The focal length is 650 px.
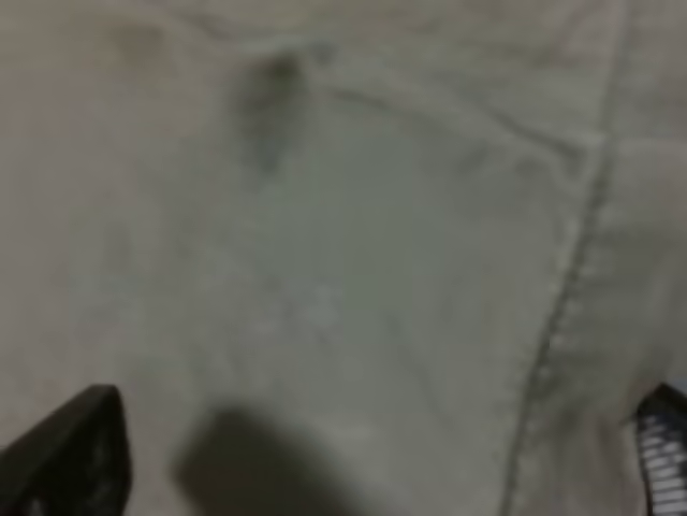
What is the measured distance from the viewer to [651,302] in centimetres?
13.6

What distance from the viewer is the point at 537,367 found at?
141mm

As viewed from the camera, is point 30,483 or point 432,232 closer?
point 30,483

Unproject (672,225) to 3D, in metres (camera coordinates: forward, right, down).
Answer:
(0.134, 0.066, -0.007)

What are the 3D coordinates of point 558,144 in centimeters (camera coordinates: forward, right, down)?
(14.0, 4.5, -2.4)

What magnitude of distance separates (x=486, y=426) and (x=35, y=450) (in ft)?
0.297

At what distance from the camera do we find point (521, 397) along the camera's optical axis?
141 mm

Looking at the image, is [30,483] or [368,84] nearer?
[30,483]

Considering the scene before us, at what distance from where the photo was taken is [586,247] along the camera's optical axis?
0.138 m

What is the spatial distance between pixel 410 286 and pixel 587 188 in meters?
0.043

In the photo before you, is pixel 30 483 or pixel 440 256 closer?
pixel 30 483

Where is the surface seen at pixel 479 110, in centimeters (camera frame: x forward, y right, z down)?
(14.4, 2.9, -3.3)

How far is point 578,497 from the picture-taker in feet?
0.453

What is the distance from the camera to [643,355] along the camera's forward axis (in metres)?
0.136

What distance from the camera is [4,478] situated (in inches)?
3.28

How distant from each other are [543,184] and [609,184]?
13mm

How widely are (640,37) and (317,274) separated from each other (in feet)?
0.281

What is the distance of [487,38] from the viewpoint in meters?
0.145

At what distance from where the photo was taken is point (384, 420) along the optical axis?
14.8 centimetres

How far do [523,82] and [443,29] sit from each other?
0.022 metres

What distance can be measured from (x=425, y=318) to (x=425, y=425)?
2.4 centimetres
